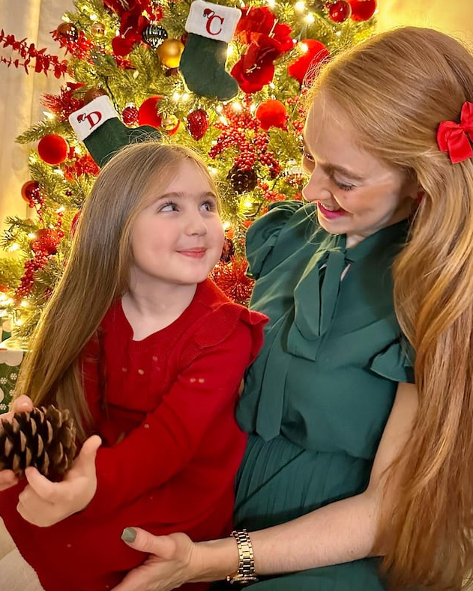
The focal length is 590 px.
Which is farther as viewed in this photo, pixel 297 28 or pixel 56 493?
pixel 297 28

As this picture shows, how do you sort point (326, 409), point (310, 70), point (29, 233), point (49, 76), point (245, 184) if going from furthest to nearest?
point (49, 76), point (29, 233), point (245, 184), point (310, 70), point (326, 409)

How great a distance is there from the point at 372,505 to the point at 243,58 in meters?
1.39

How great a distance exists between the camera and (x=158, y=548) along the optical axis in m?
0.84

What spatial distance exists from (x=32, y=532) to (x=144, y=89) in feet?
5.23

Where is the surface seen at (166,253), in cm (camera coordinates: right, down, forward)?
(-12, -7, 100)

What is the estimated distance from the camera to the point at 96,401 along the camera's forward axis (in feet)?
3.55

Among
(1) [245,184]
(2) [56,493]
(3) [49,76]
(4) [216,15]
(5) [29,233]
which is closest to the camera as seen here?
(2) [56,493]

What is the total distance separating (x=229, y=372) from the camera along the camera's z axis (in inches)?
39.6

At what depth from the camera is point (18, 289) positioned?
2.21 metres

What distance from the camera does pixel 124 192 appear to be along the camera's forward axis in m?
1.04

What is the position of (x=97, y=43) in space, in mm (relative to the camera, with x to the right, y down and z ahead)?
(-504, -918, 2164)

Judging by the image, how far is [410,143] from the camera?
930mm

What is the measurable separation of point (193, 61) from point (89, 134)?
1.78 ft

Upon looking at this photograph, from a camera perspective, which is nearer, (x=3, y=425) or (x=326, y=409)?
(x=3, y=425)

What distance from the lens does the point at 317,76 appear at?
3.55 ft

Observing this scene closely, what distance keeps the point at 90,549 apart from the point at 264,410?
1.17 feet

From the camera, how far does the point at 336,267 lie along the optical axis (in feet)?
3.45

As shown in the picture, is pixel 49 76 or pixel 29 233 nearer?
pixel 29 233

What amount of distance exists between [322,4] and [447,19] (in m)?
0.43

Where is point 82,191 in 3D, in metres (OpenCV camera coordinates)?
(-0.57, -0.38, 2.17)

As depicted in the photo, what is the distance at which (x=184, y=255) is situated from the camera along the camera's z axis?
1.01 metres

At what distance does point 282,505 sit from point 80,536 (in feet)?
1.16
